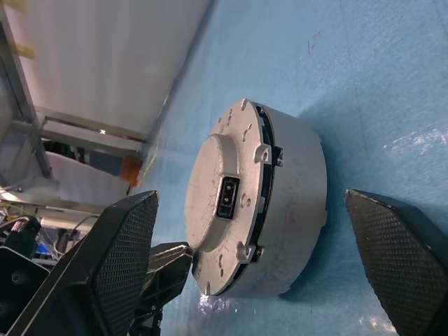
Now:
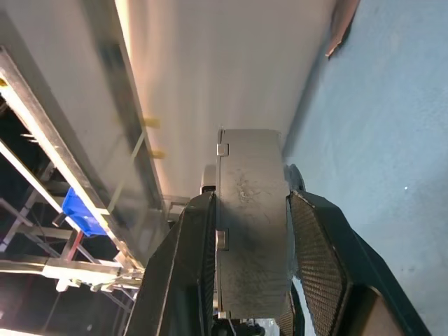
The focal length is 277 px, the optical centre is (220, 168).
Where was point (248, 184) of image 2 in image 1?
moved
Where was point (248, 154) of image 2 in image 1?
moved
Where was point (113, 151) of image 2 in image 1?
out of view
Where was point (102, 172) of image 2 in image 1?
out of view
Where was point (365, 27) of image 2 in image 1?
out of view
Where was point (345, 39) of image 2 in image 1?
out of view
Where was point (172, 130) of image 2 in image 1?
[45, 22]
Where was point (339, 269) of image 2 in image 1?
on the gripper
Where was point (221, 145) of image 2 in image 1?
moved
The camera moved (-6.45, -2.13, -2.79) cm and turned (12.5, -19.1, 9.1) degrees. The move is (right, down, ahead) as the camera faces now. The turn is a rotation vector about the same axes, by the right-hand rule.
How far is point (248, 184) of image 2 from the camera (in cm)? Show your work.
Same point in image 1: it moved, so can't triangulate
Depth by eye ≈ 10.4 cm
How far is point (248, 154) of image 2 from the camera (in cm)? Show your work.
Same point in image 1: it moved, so can't triangulate
Depth by eye ≈ 11.4 cm
